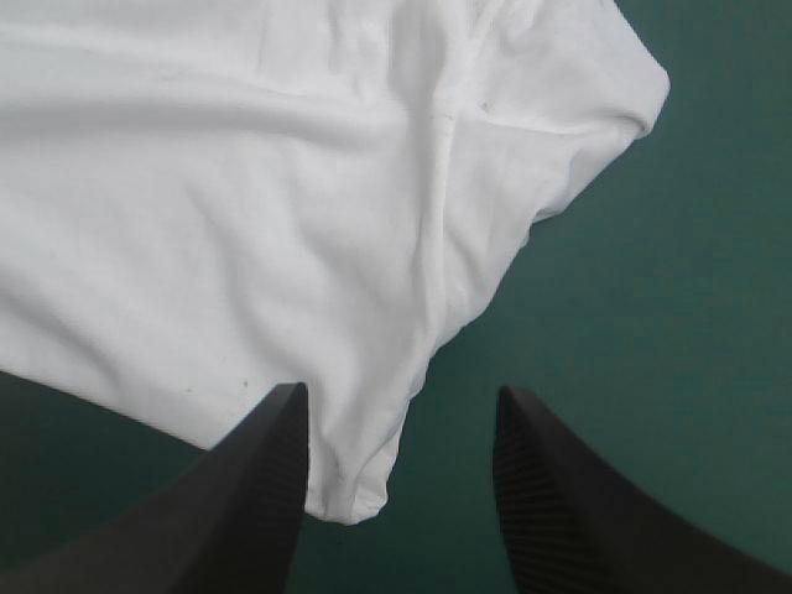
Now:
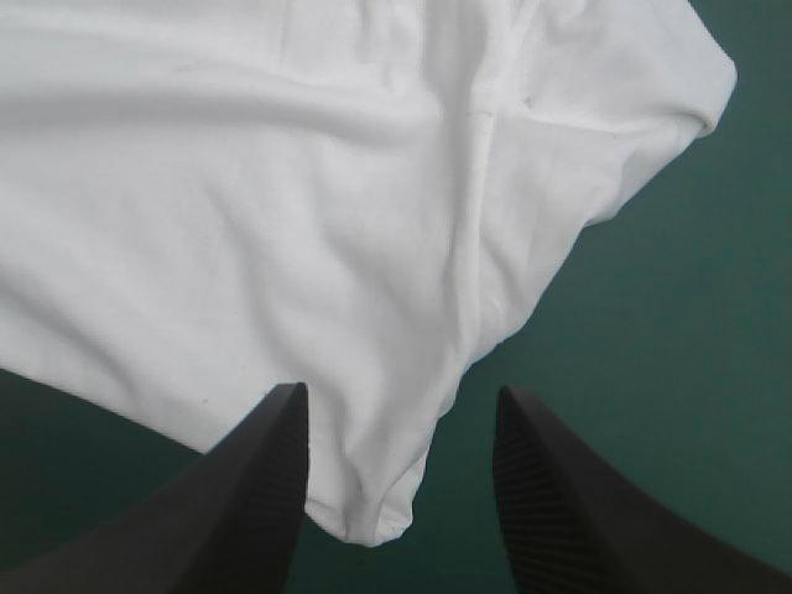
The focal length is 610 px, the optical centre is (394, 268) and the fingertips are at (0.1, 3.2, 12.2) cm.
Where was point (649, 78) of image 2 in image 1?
[592, 85]
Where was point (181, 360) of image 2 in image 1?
[165, 352]
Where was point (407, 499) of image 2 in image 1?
[382, 479]
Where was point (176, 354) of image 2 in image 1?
[160, 347]
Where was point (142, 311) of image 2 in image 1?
[128, 307]
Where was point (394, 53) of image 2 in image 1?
[362, 65]
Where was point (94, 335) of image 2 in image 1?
[81, 332]
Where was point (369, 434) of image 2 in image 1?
[344, 416]
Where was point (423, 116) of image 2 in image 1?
[391, 121]
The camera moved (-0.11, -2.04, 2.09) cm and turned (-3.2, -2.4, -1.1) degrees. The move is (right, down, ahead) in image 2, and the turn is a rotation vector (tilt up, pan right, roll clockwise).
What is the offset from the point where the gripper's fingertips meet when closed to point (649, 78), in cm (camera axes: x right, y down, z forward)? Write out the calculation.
In image 1: (592, 85)
Lens distortion: small
Without the rotation = (592, 85) rotated by (3.2, 2.4, 1.1) degrees = (629, 48)
Parallax in y = 48 - 78 = -30 px
Pixels from centre = 48 - 268 = -220 px
Depth = (focal length × move down - pixels from centre × move ahead) / parallax = (610 × (-2.04) - (-220) × 2.09) / (-30) = (-1244.4 - (-459.8)) / (-30) = -784.6 / (-30) = 26.2 cm
Right of the camera = (x - centre x) × depth / focal length = (649 - 394) × 26.2 / 610 = 11.0 cm
Down from the camera = (y - centre y) × depth / focal length = (78 - 268) × 26.2 / 610 = -8.2 cm
From the fingertips = (right, down, depth) - fingertips = (11.0, -8.2, 26.2) - (0.1, 3.2, 12.2) = (10.9, -11.4, 14.0) cm
If I closed now, would that point be between the fingertips? no
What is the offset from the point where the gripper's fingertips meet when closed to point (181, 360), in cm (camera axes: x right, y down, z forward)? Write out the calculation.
In image 1: (165, 352)
Lens distortion: small
Without the rotation = (165, 352) rotated by (3.2, 2.4, 1.1) degrees = (194, 312)
Parallax in y = 312 - 360 = -48 px
Pixels from centre = 312 - 268 = 44 px
Depth = (focal length × move down - pixels from centre × move ahead) / parallax = (610 × (-2.04) - 44 × 2.09) / (-48) = (-1244.4 - 91.96) / (-48) = -1336.36 / (-48) = 27.8 cm
Right of the camera = (x - centre x) × depth / focal length = (181 - 394) × 27.8 / 610 = -9.7 cm
Down from the camera = (y - centre y) × depth / focal length = (360 - 268) × 27.8 / 610 = 4.2 cm
From the fingertips = (right, down, depth) - fingertips = (-9.7, 4.2, 27.8) - (0.1, 3.2, 12.2) = (-9.8, 1.0, 15.6) cm
If I closed now, would that point be between the fingertips? no
